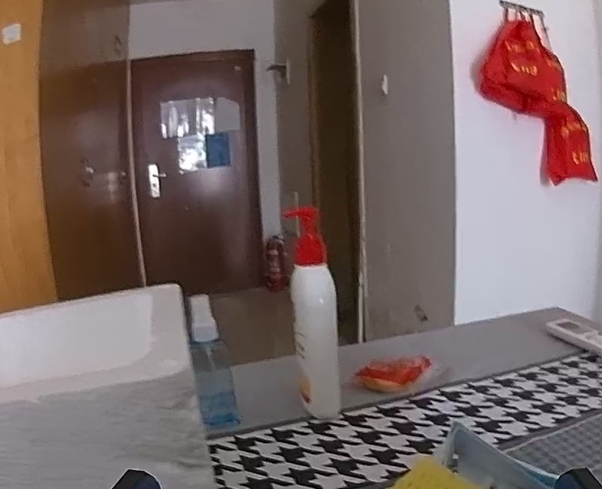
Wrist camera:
Between the spot at (230, 82) and the white foam box at (47, 461), the one that lies farther from the camera is the spot at (230, 82).
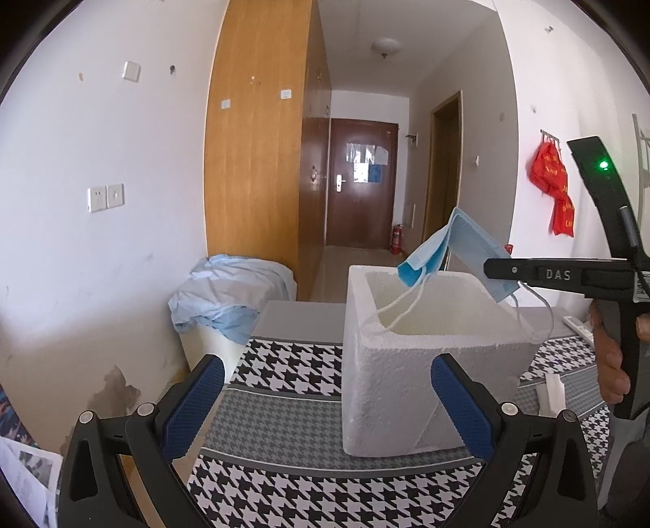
Between the spot at (513, 316) and the spot at (228, 436), the one that lies farther from the camera is the spot at (228, 436).
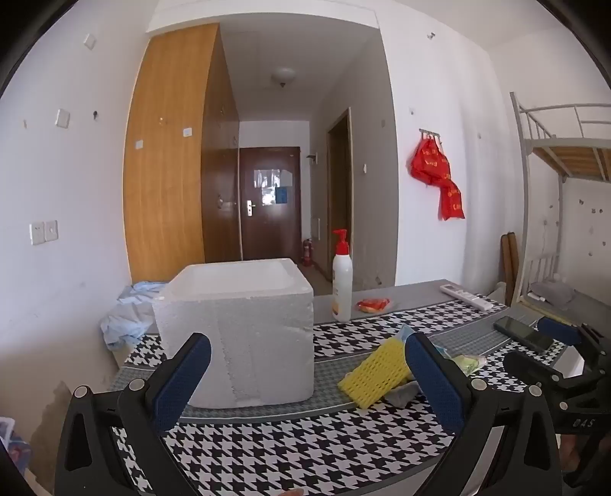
Between the foam box at (244, 336) and the spot at (168, 102), the one that lies farther from the camera is the spot at (168, 102).
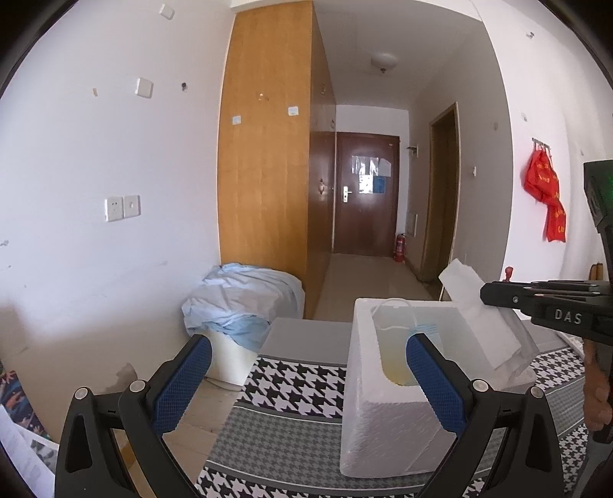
Between the spot at (354, 185) and the spot at (148, 361), the one that lies farther from the camera is the spot at (354, 185).
